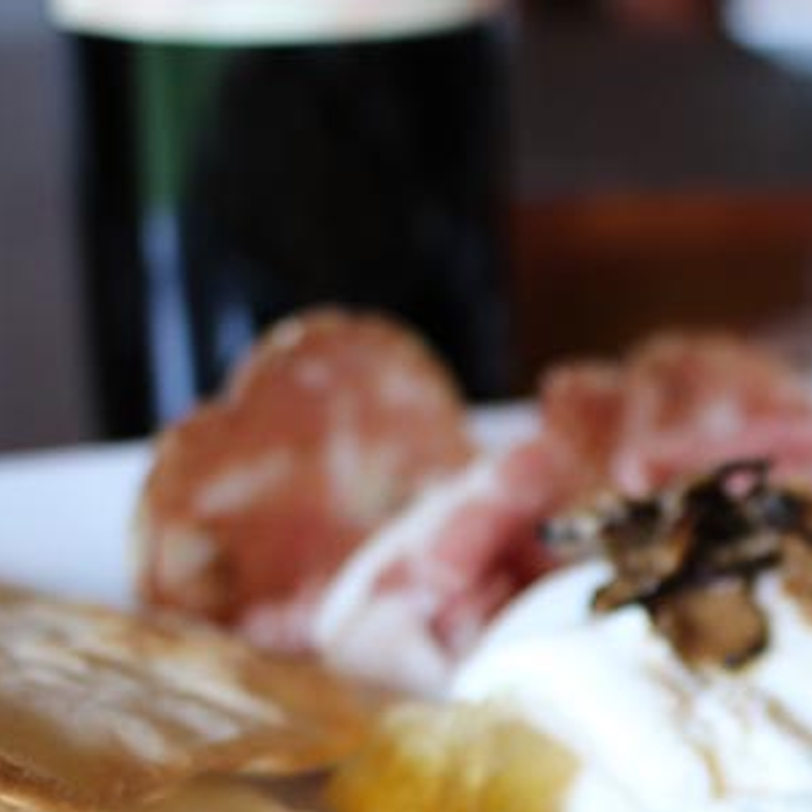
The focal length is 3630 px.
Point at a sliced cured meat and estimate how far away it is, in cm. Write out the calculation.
Pixel: (292, 470)
Edges: (157, 608), (422, 343)
Span in the image = √((422 - 157)² + (608 - 343)²) = 375 px
Real span ≈ 4.8 cm
Depth = focal length · real span / span in the image = 3630 · 4.8 / 375 = 46.5 cm
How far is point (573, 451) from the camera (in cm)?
46.1
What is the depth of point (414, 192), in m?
0.54
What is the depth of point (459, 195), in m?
0.54
